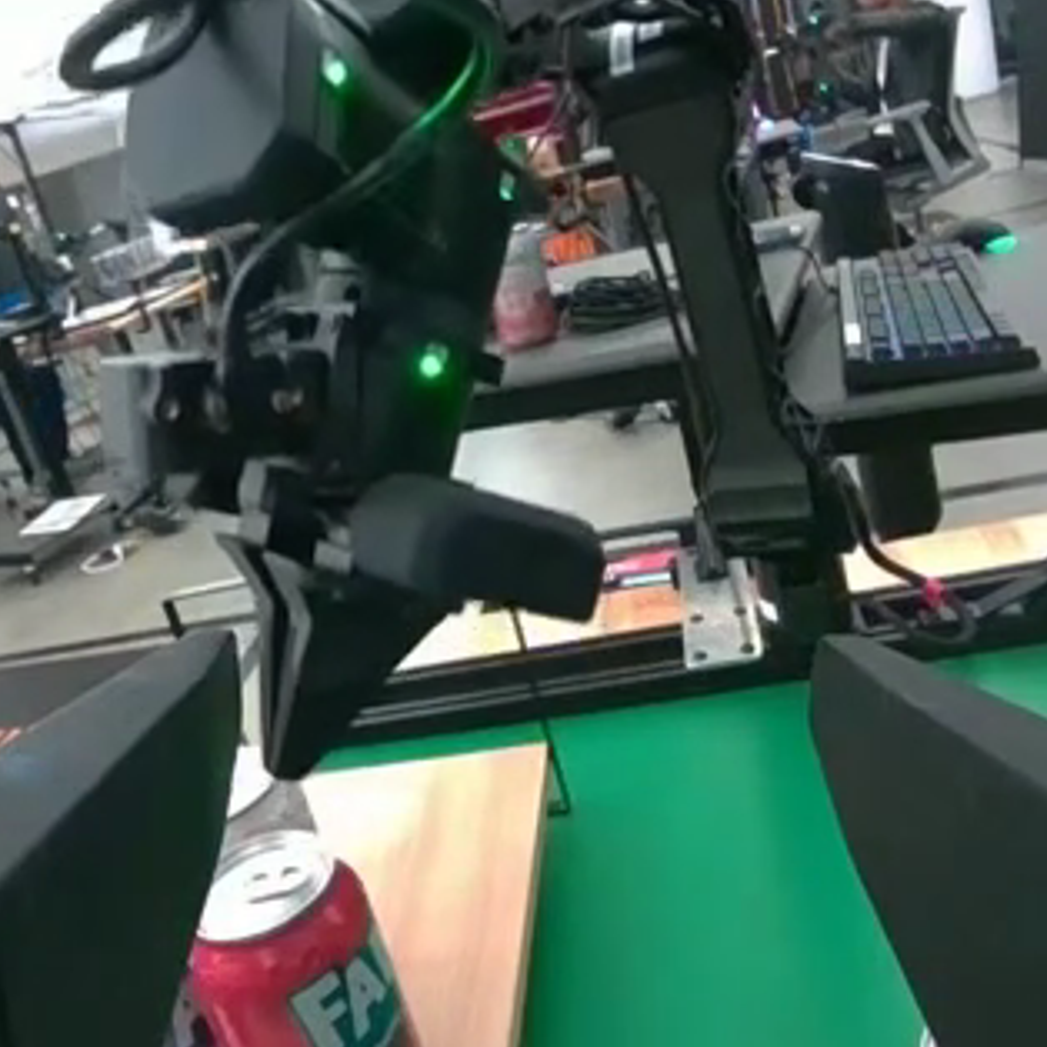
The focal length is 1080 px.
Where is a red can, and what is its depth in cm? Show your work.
Position in the image: (291, 961)
Opposite edges: (200, 1007), (383, 944)
Apparent span = sqrt((383 - 200)^2 + (1007 - 944)^2) = 194 px
True span: about 6.2 cm
Distance = focal length * true span / apparent span = 1080 * 6.2 / 194 = 34.5 cm
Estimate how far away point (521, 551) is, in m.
0.268
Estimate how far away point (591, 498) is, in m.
3.306
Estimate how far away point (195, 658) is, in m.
0.098
